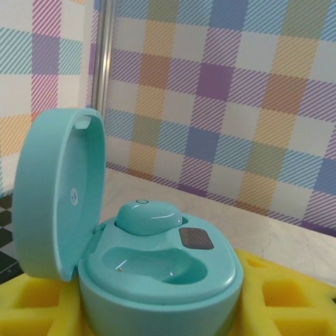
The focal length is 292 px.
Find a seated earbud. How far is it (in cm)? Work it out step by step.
Pixel: (149, 218)
Endpoints: (116, 218), (182, 218)
Span in the image = 182 - 116 = 66 px
Actual span ≈ 2.0 cm
Distance = focal length × actual span / span in the image = 292 × 2.0 / 66 = 8.8 cm
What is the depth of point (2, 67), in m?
0.581
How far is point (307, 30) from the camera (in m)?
0.666
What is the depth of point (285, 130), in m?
0.734
